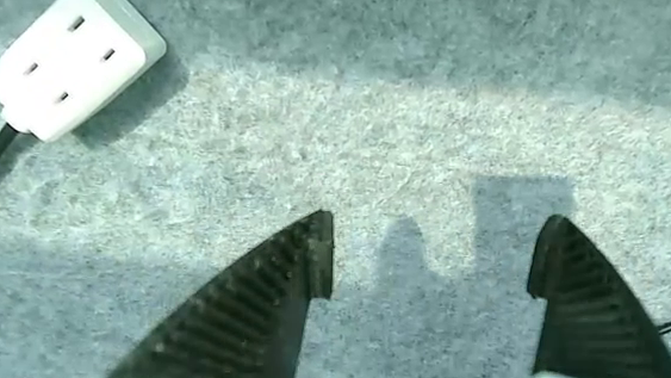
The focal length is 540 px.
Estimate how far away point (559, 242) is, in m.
0.11
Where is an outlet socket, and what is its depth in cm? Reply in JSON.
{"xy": [72, 62], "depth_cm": 16.4}
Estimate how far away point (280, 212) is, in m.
0.20
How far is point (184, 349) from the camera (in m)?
0.08
